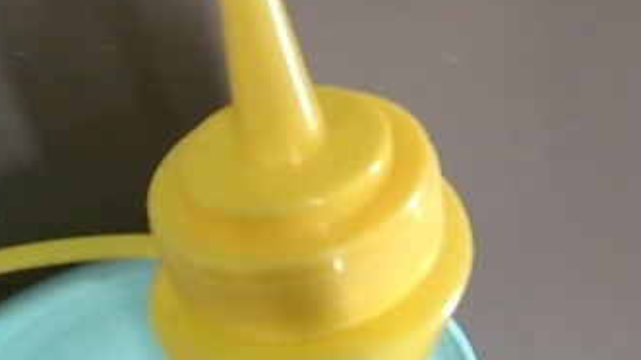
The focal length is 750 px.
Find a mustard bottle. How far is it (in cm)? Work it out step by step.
Location: (308, 221)
Edges: (152, 225), (456, 302)
Apparent size = √((456 − 152)² + (302 − 225)²) = 314 px
True size ≈ 4.0 cm
Distance = focal length × true size ÷ apparent size = 750 × 4.0 ÷ 314 = 9.6 cm
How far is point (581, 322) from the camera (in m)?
0.317
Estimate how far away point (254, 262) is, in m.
0.086
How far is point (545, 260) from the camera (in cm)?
29.0
